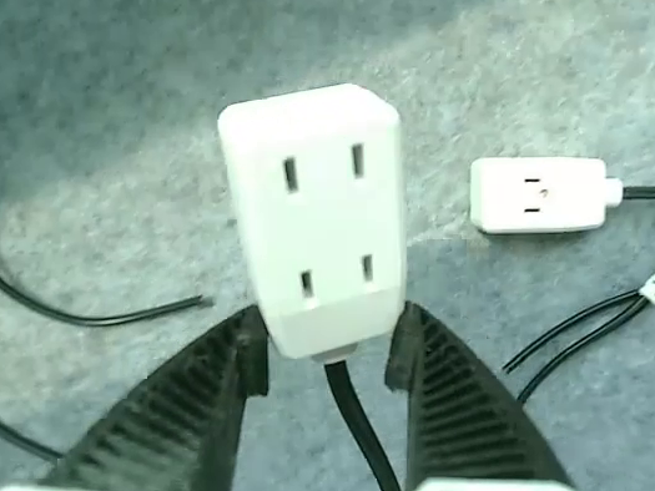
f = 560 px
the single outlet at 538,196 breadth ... 1.2 in
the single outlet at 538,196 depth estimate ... 8.9 in
